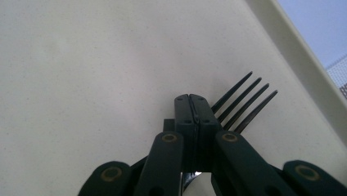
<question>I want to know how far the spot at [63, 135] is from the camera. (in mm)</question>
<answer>109</answer>
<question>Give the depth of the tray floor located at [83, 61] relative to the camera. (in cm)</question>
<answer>11</answer>
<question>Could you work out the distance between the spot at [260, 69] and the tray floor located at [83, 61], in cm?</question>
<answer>11</answer>
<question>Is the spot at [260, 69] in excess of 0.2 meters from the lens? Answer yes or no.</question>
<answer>No.</answer>
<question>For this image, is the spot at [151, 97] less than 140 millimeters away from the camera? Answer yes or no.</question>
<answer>Yes.</answer>
